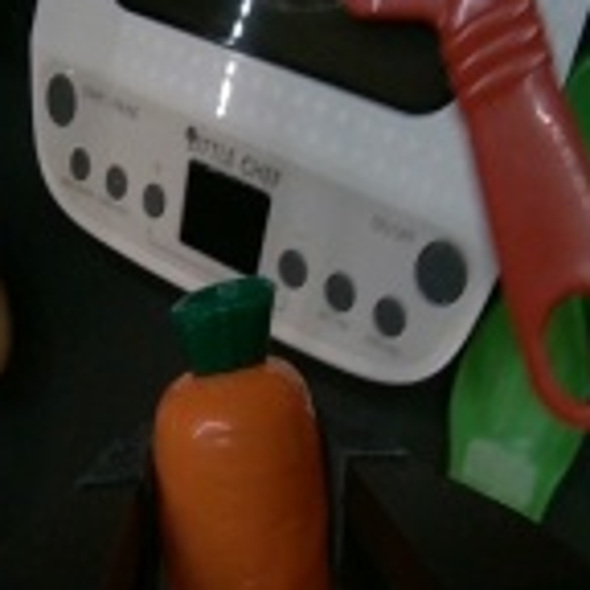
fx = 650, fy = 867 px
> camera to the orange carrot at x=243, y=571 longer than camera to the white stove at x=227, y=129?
No
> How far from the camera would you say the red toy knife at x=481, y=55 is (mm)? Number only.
160
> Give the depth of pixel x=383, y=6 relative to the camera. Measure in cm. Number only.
16.3
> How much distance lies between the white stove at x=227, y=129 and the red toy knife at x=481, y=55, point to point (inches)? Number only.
2.4
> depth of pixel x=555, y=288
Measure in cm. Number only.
15.5
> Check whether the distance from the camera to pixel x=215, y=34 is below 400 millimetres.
Yes
